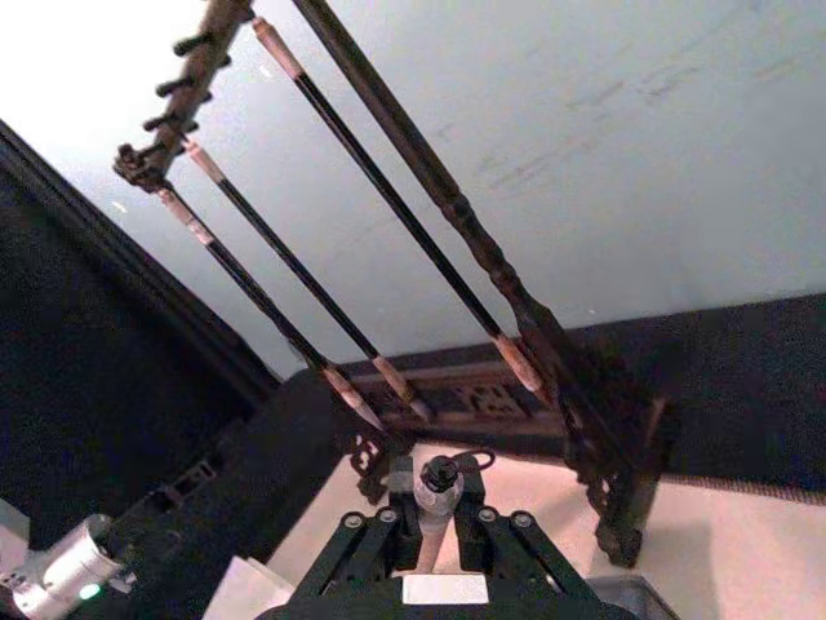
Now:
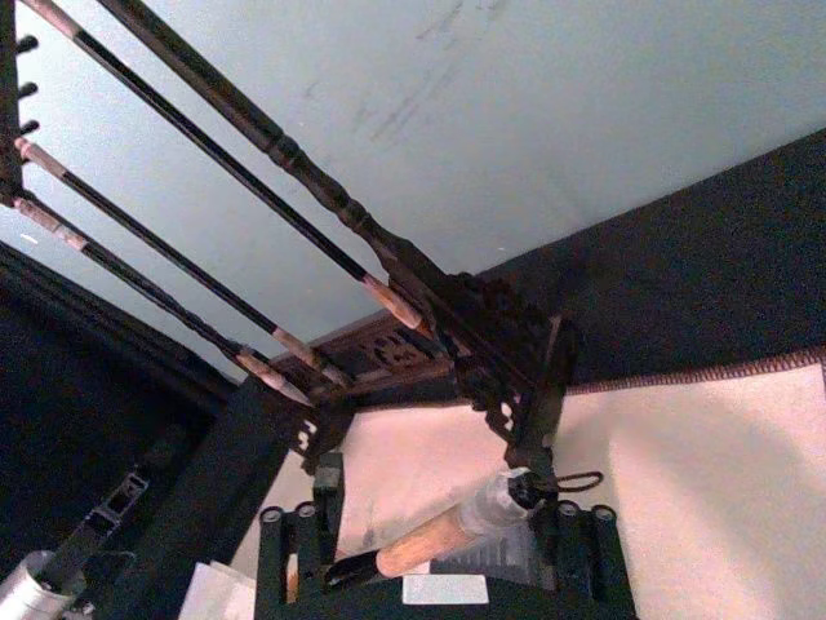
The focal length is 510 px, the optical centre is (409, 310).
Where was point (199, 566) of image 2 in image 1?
[235, 560]
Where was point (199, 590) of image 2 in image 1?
[232, 584]
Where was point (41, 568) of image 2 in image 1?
[102, 532]
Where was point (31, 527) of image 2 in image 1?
[69, 480]
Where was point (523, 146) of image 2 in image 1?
[645, 223]
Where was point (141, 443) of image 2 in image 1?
[180, 420]
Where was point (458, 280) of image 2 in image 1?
[583, 353]
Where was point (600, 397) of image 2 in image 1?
[701, 492]
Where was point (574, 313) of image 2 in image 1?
[675, 398]
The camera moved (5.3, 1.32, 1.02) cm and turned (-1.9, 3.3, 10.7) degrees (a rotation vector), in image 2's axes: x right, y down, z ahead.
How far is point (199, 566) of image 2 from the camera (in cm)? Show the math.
Same point in image 1: (235, 560)
Lens distortion: small
Without the rotation = (235, 560) rotated by (1.9, -3.3, -10.7) degrees = (253, 574)
Shift in x = 253 − 199 = 54 px
Pixels from centre = 253 − 409 = -156 px
Depth = (focal length × move right − pixels from centre × move ahead) ÷ shift = (510 × 5.3 − (-156) × 1.02) ÷ 54 = (2703 − (-159.12)) ÷ 54 = 2862.12 ÷ 54 = 53.0 cm
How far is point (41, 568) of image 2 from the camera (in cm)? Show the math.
Same point in image 1: (102, 532)
Lens distortion: small
Without the rotation = (102, 532) rotated by (1.9, -3.3, -10.7) degrees = (113, 576)
Shift in x = 113 − 41 = 72 px
Pixels from centre = 113 − 409 = -296 px
Depth = (focal length × move right − pixels from centre × move ahead) ÷ shift = (510 × 5.3 − (-296) × 1.02) ÷ 72 = (2703 − (-301.92)) ÷ 72 = 3004.92 ÷ 72 = 41.7 cm
